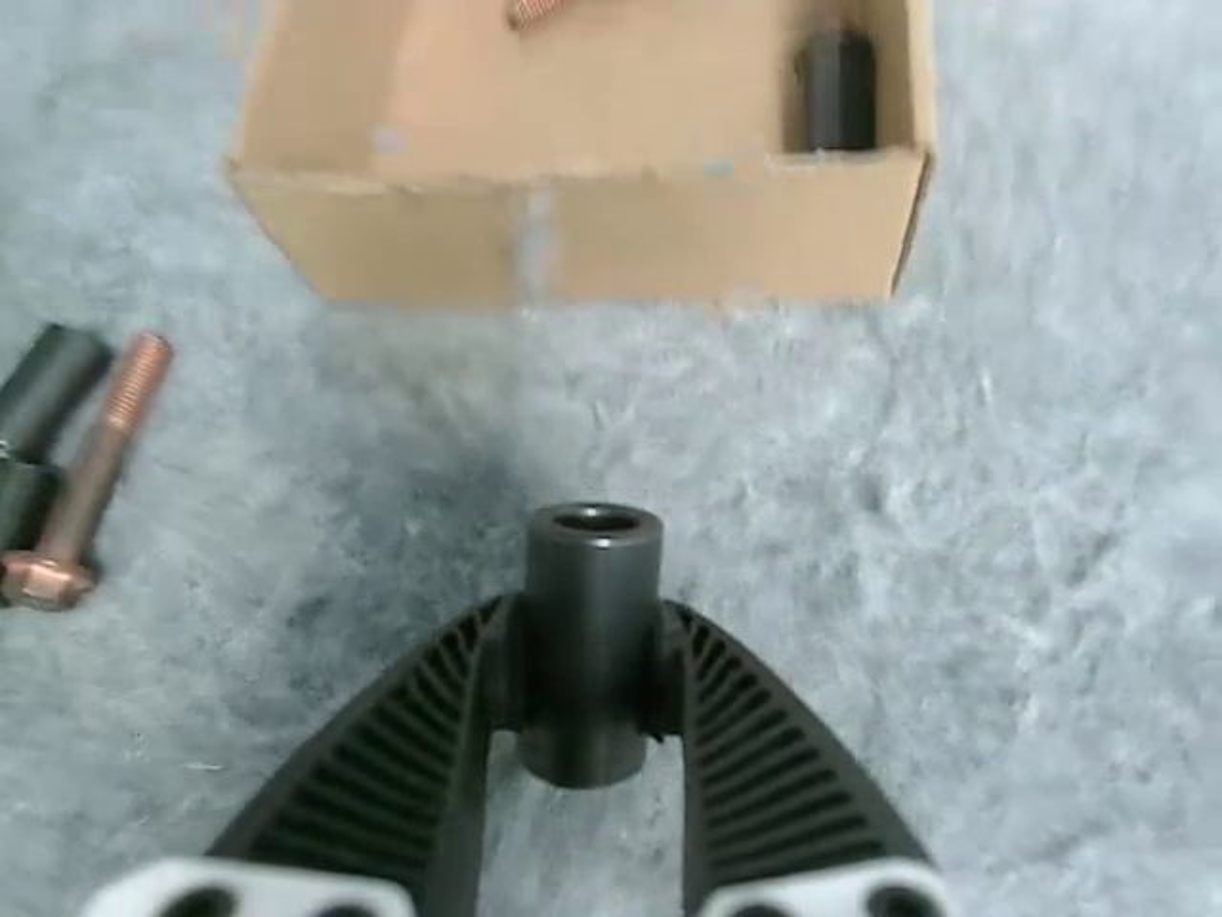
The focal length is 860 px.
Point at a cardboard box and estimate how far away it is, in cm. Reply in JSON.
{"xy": [571, 230], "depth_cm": 19.3}
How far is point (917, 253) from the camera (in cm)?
21.5
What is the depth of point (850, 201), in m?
0.18
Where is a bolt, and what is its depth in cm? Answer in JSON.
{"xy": [86, 478], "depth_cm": 21.2}
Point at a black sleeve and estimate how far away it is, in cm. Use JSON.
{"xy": [592, 572], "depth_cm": 11.5}
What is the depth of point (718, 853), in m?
0.08
